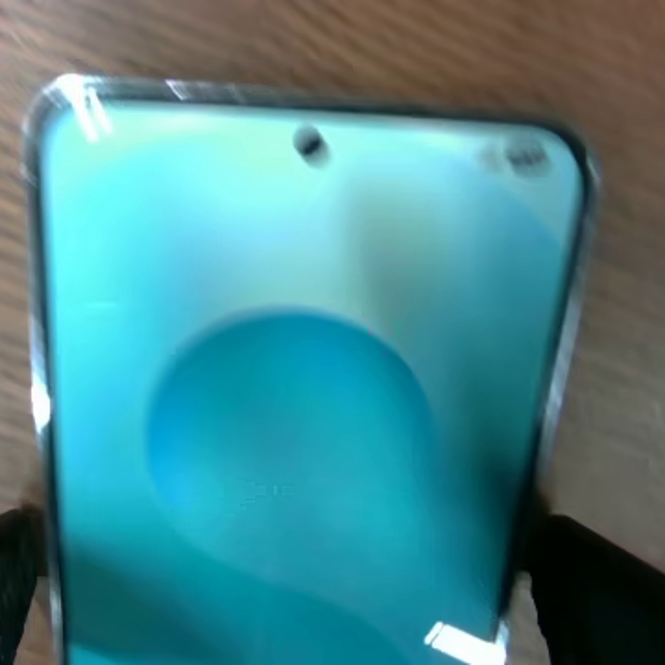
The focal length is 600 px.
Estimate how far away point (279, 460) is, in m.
0.087
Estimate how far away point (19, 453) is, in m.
0.093
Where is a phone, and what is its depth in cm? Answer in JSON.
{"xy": [307, 252], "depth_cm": 8.0}
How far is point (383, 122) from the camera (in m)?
0.077
